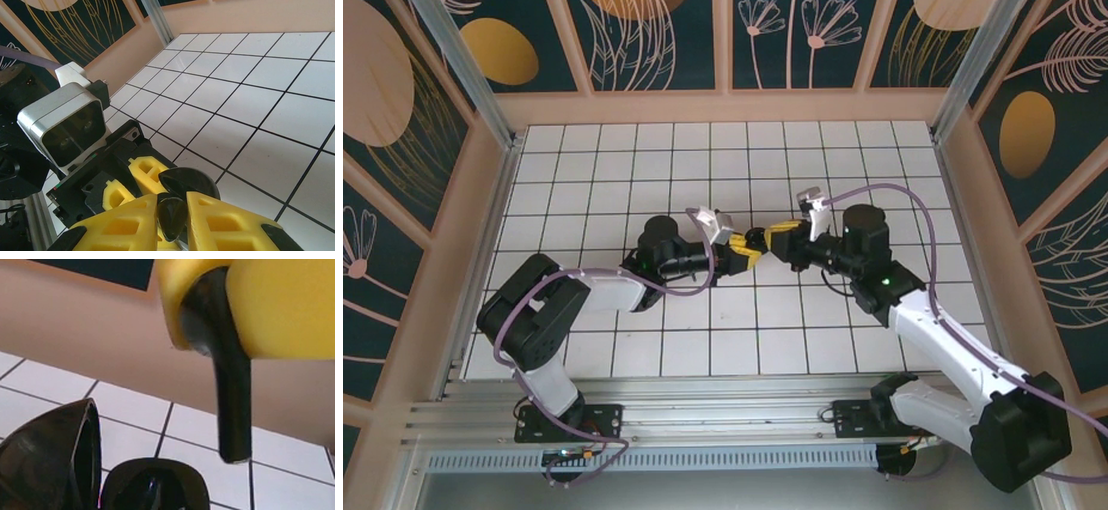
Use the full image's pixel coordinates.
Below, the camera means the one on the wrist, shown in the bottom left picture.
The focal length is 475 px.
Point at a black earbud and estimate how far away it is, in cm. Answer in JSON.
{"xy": [229, 386], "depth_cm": 7.7}
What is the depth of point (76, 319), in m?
0.648
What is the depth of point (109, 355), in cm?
66.1
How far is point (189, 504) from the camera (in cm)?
8.5
